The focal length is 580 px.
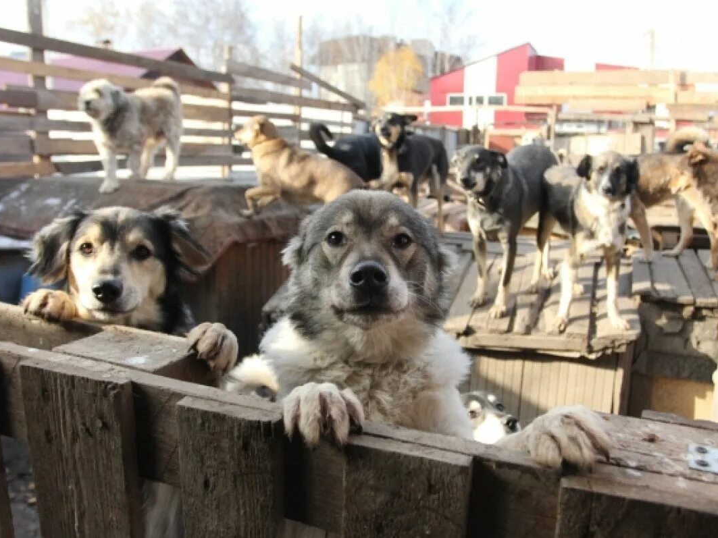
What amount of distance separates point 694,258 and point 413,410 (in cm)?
648

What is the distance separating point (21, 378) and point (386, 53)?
38023 mm

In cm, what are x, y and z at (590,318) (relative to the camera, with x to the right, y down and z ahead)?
(215, 46, 532)

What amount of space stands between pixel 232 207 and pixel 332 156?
2220mm

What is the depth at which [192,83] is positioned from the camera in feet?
54.3

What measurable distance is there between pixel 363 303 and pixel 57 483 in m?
1.06

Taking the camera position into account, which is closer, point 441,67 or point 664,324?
point 664,324

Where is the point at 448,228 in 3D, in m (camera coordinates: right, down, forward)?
(1.54, -0.69, 9.82)

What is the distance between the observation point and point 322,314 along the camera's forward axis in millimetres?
2135

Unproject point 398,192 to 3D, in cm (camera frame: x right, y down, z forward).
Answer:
(55, -107, 807)

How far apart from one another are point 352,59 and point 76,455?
40.1 meters

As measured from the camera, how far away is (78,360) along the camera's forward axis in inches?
52.6

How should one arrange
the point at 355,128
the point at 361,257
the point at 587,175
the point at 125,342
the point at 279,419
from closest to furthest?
the point at 279,419 → the point at 125,342 → the point at 361,257 → the point at 587,175 → the point at 355,128

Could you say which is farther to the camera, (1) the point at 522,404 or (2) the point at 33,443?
(1) the point at 522,404

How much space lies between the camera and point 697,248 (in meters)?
8.08

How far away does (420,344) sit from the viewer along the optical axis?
208 cm

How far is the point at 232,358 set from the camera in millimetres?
1792

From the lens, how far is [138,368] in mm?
1366

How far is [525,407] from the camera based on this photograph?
5.38 meters

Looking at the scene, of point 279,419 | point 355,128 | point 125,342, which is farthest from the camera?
point 355,128

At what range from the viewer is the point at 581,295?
5.77 m

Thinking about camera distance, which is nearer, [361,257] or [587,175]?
[361,257]

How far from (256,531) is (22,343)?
53.1 inches
